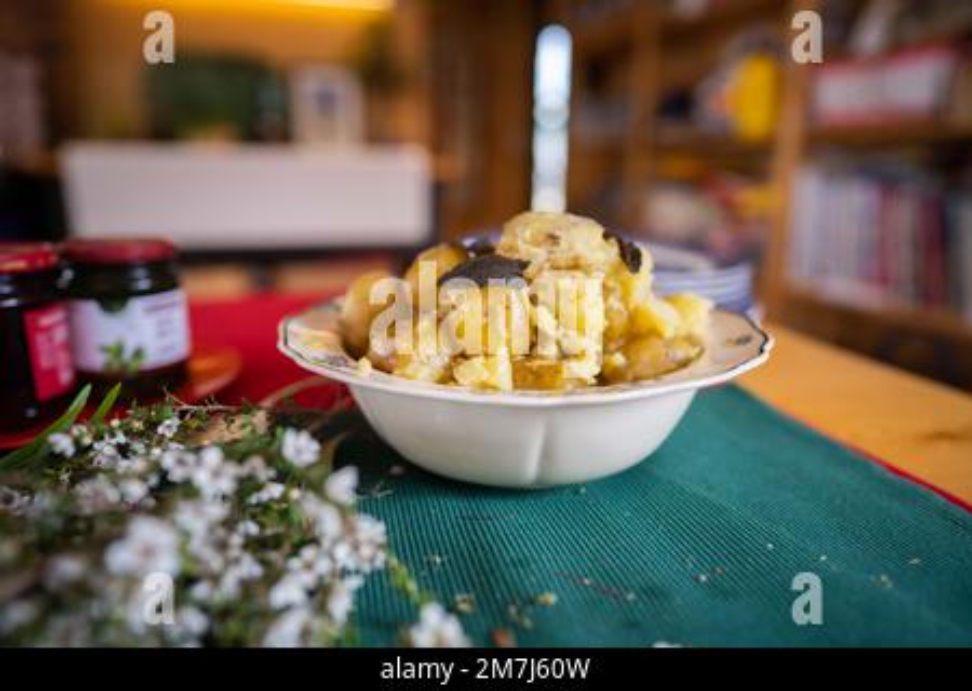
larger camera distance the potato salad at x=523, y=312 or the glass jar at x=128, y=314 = glass jar
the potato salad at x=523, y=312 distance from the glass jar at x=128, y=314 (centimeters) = 25.3
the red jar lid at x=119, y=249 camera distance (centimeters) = 51.0
